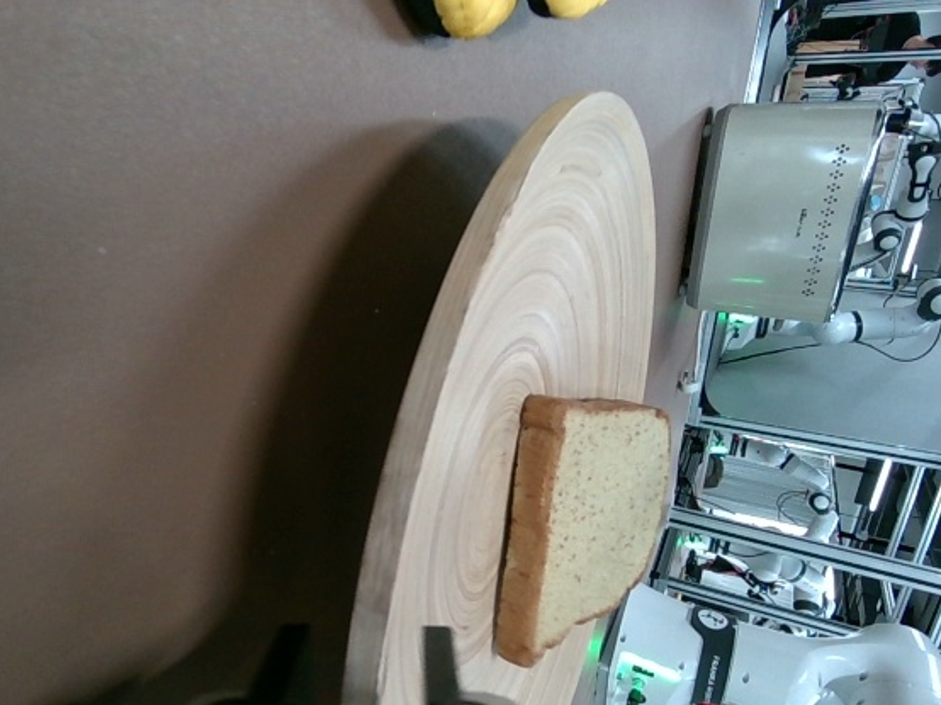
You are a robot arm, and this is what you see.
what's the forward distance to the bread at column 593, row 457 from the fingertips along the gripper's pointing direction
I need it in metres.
Roughly 0.120 metres
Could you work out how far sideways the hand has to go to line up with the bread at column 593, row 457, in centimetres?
Right by 8.9 centimetres
